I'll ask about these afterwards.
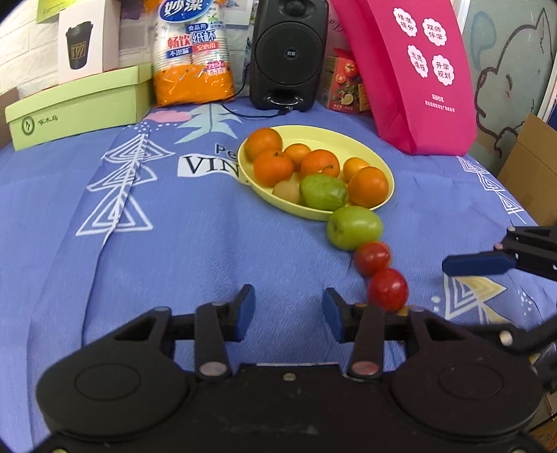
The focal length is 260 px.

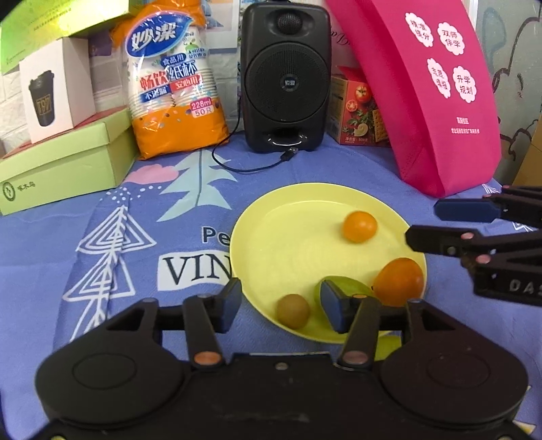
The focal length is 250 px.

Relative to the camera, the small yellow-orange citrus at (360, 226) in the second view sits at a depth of 23.2cm.
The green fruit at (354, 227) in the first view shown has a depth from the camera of 19.8cm.
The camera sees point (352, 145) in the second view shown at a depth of 39.8cm.
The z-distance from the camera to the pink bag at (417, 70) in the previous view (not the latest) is 36.9cm.
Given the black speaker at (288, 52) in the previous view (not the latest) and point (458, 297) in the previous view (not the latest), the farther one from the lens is the black speaker at (288, 52) in the previous view (not the latest).
